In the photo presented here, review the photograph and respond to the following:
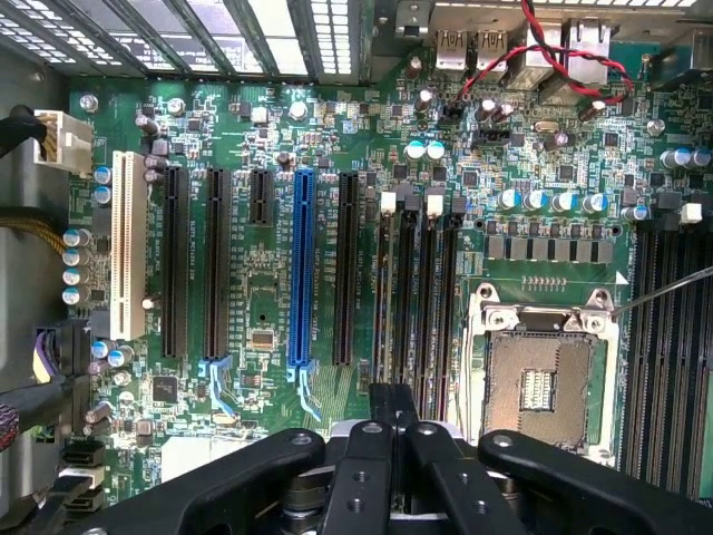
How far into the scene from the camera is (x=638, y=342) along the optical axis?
20.9 centimetres

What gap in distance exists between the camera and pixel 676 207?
0.21 m

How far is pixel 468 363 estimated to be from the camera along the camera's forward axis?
0.641 ft

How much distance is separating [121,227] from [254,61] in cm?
9.5

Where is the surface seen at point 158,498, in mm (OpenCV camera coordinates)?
(-36, 41, 79)

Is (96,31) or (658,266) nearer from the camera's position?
(96,31)

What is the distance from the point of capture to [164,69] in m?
0.20

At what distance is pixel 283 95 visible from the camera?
0.685ft

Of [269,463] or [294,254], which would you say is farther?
[294,254]

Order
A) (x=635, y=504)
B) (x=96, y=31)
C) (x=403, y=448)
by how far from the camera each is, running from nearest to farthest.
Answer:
1. (x=635, y=504)
2. (x=403, y=448)
3. (x=96, y=31)

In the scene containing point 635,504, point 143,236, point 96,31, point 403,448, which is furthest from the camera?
point 143,236

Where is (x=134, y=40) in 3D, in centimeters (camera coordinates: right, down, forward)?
(-8.9, -9.3, 17.4)

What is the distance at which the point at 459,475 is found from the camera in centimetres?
8.7

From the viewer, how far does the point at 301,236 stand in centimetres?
20.3

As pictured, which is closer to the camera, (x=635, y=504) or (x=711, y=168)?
(x=635, y=504)

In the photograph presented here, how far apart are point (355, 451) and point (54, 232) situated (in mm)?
187

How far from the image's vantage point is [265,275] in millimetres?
213

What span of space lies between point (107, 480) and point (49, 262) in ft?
0.37

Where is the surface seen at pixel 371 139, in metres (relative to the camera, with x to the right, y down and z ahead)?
(0.008, -0.064, 0.210)

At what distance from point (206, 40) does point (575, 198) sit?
0.17 metres

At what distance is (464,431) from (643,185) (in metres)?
0.15

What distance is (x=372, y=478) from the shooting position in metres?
0.09

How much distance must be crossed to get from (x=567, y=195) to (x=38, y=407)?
0.759ft
